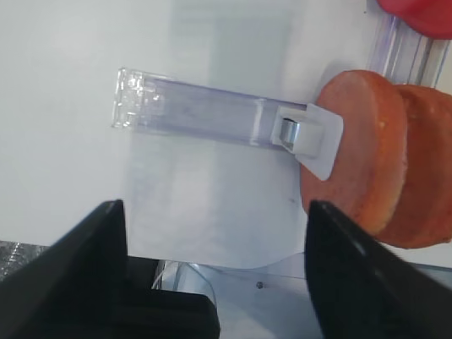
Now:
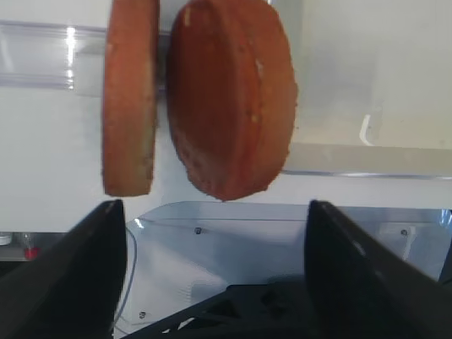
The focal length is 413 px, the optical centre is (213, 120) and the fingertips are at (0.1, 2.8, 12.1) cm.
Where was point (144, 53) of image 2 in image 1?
[403, 130]
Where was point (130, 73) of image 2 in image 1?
[395, 143]
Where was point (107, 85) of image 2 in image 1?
[377, 151]
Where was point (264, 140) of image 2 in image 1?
out of view
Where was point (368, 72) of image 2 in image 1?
out of view
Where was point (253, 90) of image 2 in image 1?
out of view
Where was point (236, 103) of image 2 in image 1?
[443, 173]
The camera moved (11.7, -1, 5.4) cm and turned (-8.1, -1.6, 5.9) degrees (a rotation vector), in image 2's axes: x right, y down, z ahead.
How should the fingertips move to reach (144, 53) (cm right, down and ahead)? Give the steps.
Same point in image 1: (403, 130)
Lens distortion: small
With the camera's turn undone = (403, 130) rotated by (8.1, 1.6, -5.9) degrees = (416, 50)
Parallax in x = 416 − 144 = 272 px
Pixels from centre = 416 − 213 = 203 px
Depth = (focal length × move right − pixels from centre × move ahead) ÷ parallax = (413 × 11.7 − 203 × 5.4) ÷ 272 = (4832.1 − 1096.2) ÷ 272 = 3735.9 ÷ 272 = 13.7 cm
Right of the camera = (x − centre x) × depth ÷ focal length = (144 − 213) × 13.7 ÷ 413 = -2.3 cm
Down from the camera = (y − centre y) × depth ÷ focal length = (53 − 120) × 13.7 ÷ 413 = -2.2 cm
From the fingertips = (right, down, depth) − fingertips = (-2.3, -2.2, 13.7) − (0.1, 2.8, 12.1) = (-2.4, -5.0, 1.6) cm
If I closed now, would that point be between the fingertips? no
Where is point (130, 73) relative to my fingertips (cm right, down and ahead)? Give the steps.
Same point in image 1: (395, 143)
Lens distortion: small
With the camera's turn undone = (395, 143) rotated by (8.1, 1.6, -5.9) degrees = (408, 65)
Parallax in x = 408 − 130 = 278 px
Pixels from centre = 408 − 213 = 195 px
Depth = (focal length × move right − pixels from centre × move ahead) ÷ parallax = (413 × 11.7 − 195 × 5.4) ÷ 278 = (4832.1 − 1053) ÷ 278 = 3779.1 ÷ 278 = 13.6 cm
Right of the camera = (x − centre x) × depth ÷ focal length = (130 − 213) × 13.6 ÷ 413 = -2.7 cm
Down from the camera = (y − centre y) × depth ÷ focal length = (73 − 120) × 13.6 ÷ 413 = -1.5 cm
From the fingertips = (right, down, depth) − fingertips = (-2.7, -1.5, 13.6) − (0.1, 2.8, 12.1) = (-2.8, -4.3, 1.5) cm
If I closed now, would that point be between the fingertips? no
